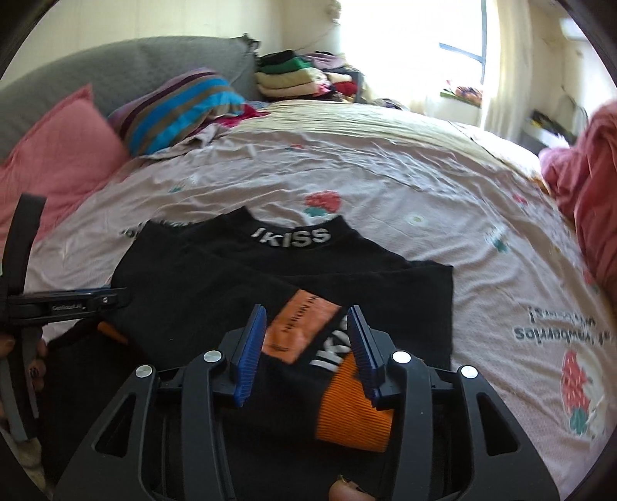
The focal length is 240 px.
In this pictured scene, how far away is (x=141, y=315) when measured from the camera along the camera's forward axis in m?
0.176

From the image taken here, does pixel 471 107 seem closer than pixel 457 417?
No

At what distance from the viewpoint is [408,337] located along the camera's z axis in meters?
0.176

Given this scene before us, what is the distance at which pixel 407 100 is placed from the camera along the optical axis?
199.8 cm

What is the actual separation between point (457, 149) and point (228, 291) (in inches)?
33.30

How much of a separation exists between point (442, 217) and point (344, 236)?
18.3 centimetres

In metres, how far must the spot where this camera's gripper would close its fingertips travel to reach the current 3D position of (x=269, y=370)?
0.064

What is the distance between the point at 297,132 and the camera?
585mm

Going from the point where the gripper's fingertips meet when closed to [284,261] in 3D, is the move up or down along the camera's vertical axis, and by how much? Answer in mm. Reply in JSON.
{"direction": "up", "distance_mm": 27}

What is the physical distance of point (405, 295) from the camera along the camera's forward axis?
0.684 feet

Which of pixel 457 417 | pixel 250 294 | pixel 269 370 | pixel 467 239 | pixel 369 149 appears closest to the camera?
pixel 457 417

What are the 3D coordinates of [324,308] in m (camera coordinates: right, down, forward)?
(0.015, 0.047, 0.198)

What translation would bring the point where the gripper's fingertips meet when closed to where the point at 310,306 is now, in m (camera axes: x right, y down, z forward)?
(0.002, 0.009, 0.070)

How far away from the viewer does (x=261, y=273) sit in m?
0.237

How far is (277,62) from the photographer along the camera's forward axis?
4.489 ft

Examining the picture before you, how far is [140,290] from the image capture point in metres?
0.197

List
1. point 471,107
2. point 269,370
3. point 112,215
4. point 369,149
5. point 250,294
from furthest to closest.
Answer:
point 471,107 → point 369,149 → point 112,215 → point 250,294 → point 269,370

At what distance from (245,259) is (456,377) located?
0.235m

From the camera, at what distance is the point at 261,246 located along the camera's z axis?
0.901 ft

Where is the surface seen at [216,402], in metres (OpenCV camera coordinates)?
(-0.029, 0.048, 0.061)

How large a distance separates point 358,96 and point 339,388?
254.2 centimetres

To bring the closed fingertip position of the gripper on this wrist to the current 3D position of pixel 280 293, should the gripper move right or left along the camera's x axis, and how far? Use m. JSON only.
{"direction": "left", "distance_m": 0.024}

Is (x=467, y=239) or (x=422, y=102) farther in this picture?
(x=422, y=102)

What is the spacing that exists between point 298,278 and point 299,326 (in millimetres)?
59

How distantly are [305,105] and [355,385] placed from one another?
149.0cm

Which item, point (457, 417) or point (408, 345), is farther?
point (408, 345)

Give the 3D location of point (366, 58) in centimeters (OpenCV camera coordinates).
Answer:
(64.7, -211.5, 185.1)
